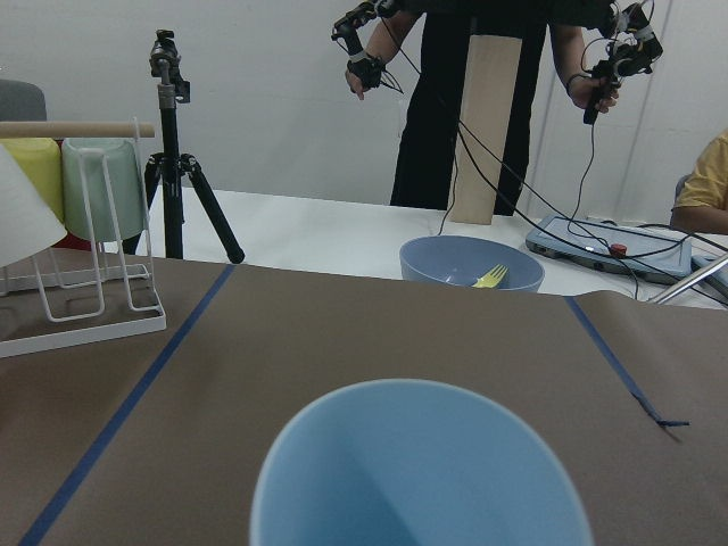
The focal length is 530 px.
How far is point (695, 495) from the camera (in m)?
0.35
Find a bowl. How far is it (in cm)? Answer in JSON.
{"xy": [456, 261], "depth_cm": 80.0}
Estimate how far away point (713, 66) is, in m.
2.21
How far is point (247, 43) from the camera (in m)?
2.21
